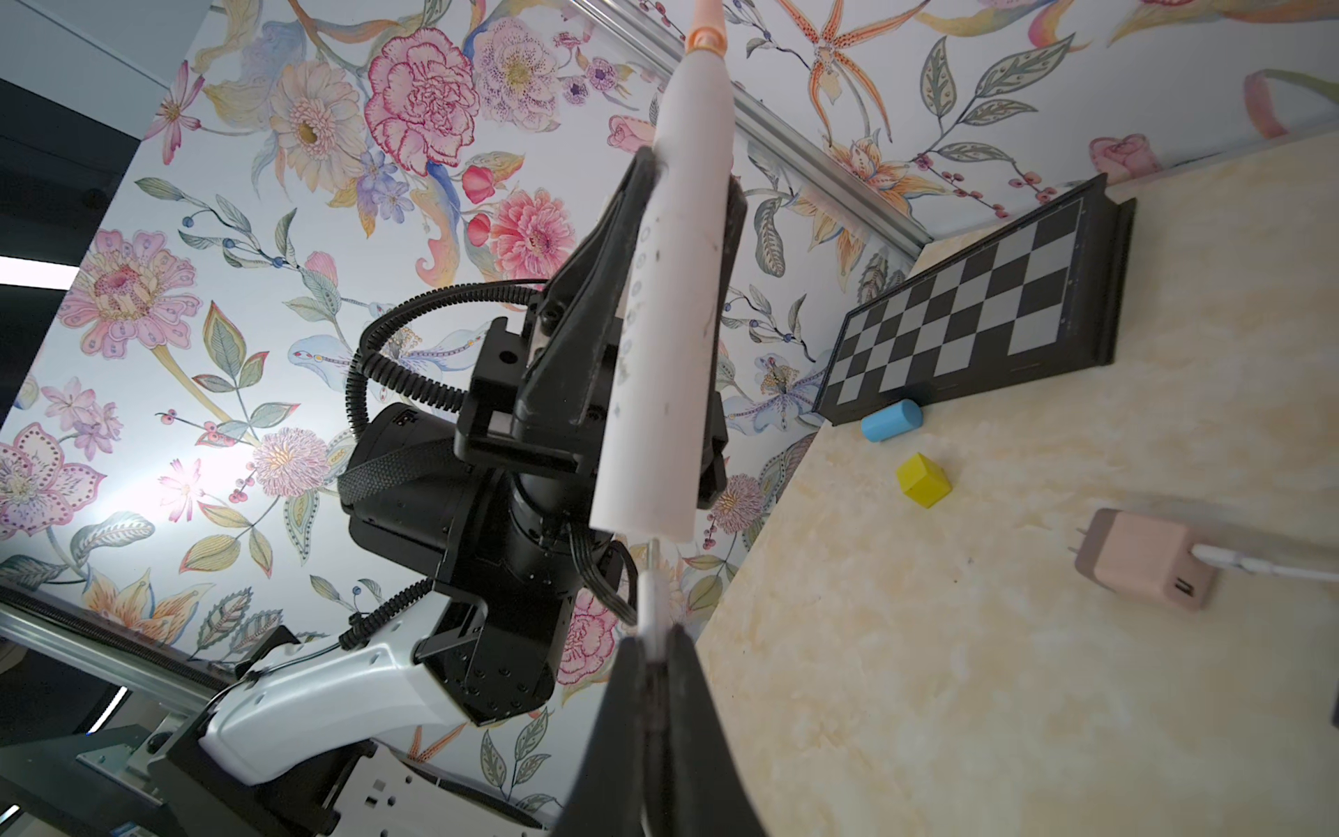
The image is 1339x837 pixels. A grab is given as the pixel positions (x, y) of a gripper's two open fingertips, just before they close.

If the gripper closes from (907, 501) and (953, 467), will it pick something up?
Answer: Yes

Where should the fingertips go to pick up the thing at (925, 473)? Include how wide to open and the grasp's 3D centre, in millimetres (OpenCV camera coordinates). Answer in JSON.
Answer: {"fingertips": [[904, 506], [956, 462]], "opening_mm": 61, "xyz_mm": [256, 72, 434]}

